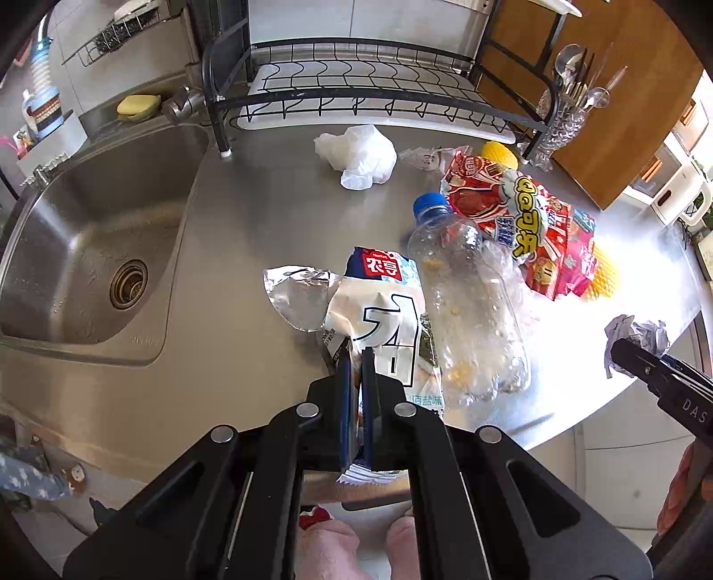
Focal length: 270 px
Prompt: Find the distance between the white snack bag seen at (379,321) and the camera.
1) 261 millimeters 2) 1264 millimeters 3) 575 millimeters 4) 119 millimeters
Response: 4

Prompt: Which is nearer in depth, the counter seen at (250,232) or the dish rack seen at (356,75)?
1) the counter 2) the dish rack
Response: 1

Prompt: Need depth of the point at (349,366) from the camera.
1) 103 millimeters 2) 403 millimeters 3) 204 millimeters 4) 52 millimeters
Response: 1

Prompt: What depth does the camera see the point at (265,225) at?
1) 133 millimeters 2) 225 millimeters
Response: 2

